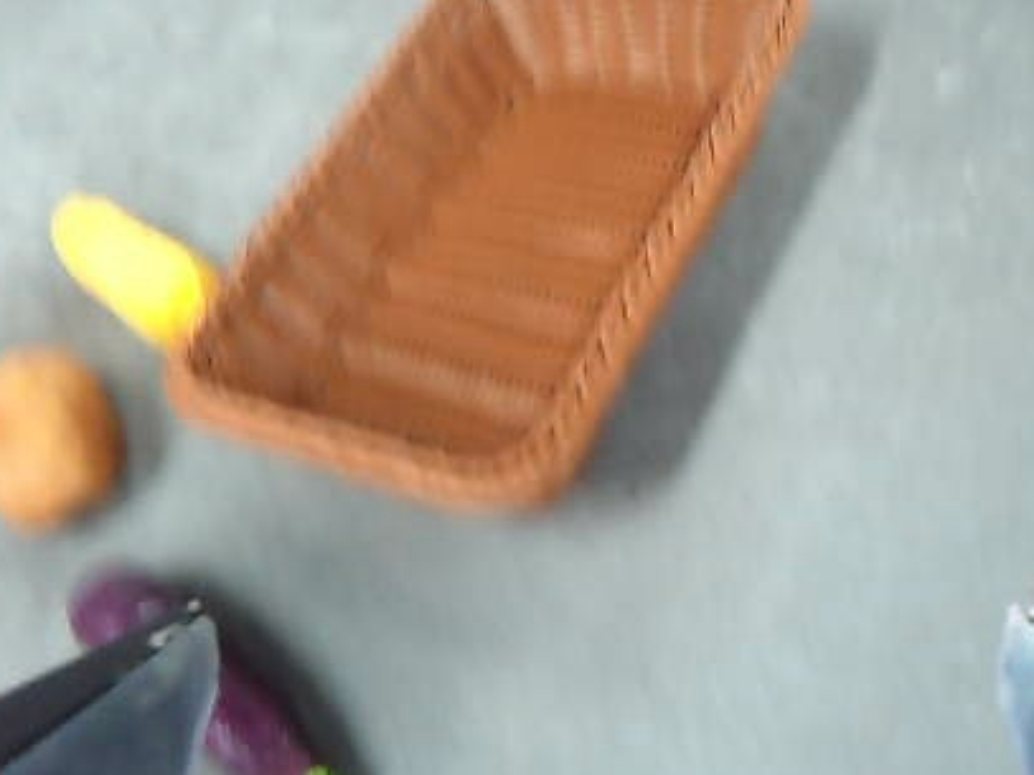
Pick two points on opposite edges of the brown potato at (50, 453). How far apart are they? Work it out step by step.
True span ≈ 8.2 cm
Edge pixels: (2, 357), (80, 512)
Apparent span = sqrt((80 - 2)^2 + (512 - 357)^2) = 174 px
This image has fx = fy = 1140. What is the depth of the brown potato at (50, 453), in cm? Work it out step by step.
Distance = focal length * true span / apparent span = 1140 * 8.2 / 174 = 53.7 cm
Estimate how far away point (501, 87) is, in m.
0.594
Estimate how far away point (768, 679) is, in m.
0.401
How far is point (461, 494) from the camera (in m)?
0.413
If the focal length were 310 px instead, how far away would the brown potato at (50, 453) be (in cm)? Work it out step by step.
Distance = focal length * true span / apparent span = 310 * 8.2 / 174 = 14.6 cm
